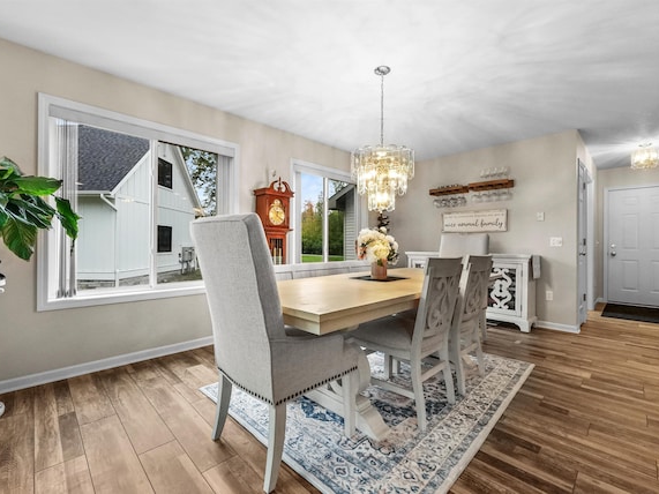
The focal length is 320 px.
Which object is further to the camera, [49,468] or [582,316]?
[582,316]

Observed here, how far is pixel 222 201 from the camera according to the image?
3548 mm

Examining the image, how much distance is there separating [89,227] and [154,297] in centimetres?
79

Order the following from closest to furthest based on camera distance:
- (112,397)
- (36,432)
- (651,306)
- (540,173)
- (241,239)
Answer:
(241,239)
(36,432)
(112,397)
(540,173)
(651,306)

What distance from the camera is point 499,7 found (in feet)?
6.23

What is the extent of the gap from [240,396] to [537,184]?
13.8ft

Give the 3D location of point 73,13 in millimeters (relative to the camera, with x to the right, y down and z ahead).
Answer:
(-1575, -1434, 1953)

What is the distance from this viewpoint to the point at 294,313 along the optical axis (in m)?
1.48

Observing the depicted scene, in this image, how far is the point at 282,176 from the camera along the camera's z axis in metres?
4.01

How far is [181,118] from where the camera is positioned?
3.12 meters

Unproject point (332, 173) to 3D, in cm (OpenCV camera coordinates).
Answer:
(4, -106, 471)

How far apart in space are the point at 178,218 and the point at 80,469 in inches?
89.8

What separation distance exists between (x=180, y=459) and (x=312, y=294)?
1031mm

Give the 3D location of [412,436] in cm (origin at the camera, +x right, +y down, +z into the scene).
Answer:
(45, 103, 177)

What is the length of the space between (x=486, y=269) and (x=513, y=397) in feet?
2.88

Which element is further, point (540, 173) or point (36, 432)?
point (540, 173)

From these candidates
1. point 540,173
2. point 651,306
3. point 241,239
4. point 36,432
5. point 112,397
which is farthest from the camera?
point 651,306

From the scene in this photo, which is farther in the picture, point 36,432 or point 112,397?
point 112,397

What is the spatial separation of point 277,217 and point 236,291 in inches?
94.1

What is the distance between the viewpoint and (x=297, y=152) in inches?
165

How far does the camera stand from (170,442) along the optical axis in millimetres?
1687

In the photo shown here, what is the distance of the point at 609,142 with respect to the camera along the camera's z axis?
4.33 meters

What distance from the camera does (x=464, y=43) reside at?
2.22 metres
